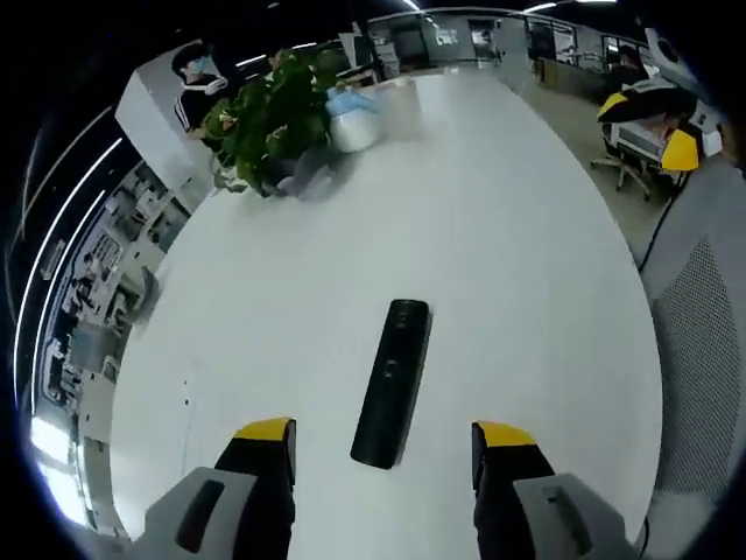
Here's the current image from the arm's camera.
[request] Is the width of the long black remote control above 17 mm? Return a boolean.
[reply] True
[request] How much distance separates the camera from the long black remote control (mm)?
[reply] 181
